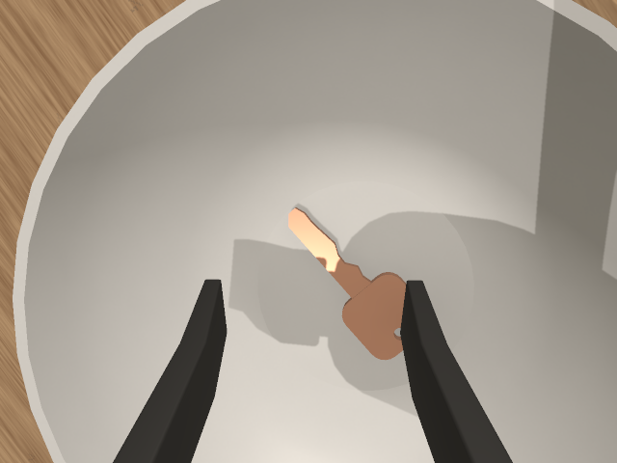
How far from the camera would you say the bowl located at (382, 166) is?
0.16 meters
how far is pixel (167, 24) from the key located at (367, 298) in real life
0.09 meters
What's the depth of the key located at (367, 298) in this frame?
0.16 meters
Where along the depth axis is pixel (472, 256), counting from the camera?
0.16 meters
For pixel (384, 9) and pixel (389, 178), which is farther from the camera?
Pixel (389, 178)
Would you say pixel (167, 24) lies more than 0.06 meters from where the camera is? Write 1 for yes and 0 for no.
1
